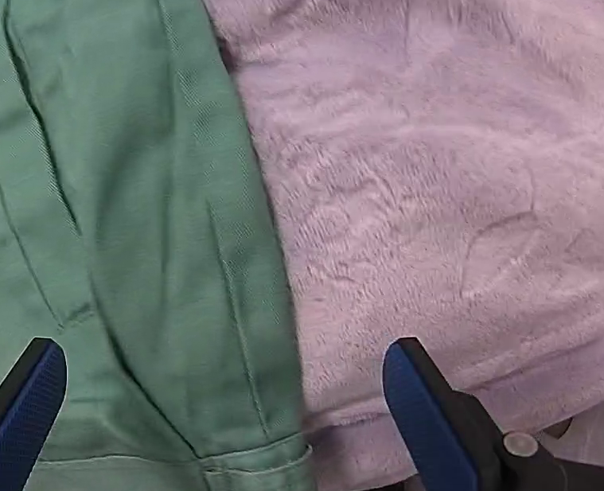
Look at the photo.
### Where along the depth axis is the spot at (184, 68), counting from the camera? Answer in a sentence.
The spot at (184, 68) sits 12.6 cm from the camera.

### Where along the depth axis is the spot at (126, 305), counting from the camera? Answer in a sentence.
The spot at (126, 305) sits 13.2 cm from the camera.

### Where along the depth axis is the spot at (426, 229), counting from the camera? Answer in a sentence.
The spot at (426, 229) sits 12.5 cm from the camera.

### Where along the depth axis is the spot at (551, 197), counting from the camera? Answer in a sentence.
The spot at (551, 197) sits 12.3 cm from the camera.

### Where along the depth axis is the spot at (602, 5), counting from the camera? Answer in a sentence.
The spot at (602, 5) sits 12.0 cm from the camera.

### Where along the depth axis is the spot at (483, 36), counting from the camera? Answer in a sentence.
The spot at (483, 36) sits 12.2 cm from the camera.

